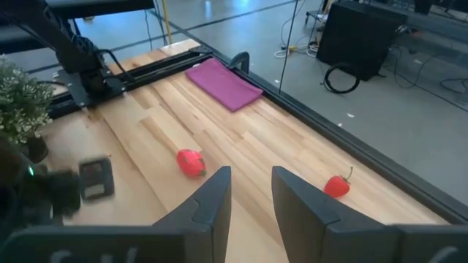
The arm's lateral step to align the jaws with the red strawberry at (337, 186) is 190mm right.
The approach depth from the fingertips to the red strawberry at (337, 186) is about 291mm.
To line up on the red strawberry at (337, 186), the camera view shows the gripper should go down.
